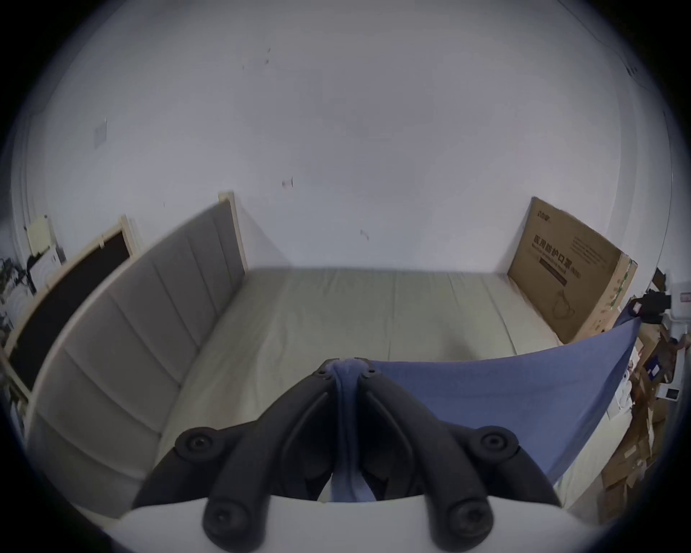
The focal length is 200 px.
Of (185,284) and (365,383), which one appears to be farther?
(185,284)

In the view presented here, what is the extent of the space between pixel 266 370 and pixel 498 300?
3.311 feet

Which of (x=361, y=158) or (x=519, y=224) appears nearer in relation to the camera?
(x=361, y=158)

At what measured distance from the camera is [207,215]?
611mm

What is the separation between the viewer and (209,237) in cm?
62.1

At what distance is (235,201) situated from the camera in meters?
0.807

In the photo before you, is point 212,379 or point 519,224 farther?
point 519,224

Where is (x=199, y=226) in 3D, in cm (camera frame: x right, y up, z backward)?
(-49.4, 17.2, -56.4)

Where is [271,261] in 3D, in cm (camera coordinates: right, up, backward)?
(-37.4, 7.9, -98.8)

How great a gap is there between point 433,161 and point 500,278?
76.8 cm

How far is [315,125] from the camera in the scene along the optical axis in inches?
25.51

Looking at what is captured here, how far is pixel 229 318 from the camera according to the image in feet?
2.225

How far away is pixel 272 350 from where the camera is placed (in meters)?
0.577

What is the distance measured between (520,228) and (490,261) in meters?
0.274

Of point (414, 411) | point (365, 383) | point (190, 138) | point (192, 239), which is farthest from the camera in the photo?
point (190, 138)

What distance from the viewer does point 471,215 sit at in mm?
840

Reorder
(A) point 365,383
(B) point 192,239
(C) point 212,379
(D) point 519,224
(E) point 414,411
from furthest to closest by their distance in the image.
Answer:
(D) point 519,224 > (B) point 192,239 > (C) point 212,379 > (A) point 365,383 > (E) point 414,411

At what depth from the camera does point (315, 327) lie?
2.194ft

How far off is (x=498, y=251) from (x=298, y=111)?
3.947ft

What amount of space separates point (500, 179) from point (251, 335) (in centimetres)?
125.0

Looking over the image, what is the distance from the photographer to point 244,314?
0.701 m

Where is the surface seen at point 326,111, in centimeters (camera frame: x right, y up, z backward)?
(-7.2, 63.6, -61.7)

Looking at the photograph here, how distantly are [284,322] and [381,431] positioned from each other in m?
0.659
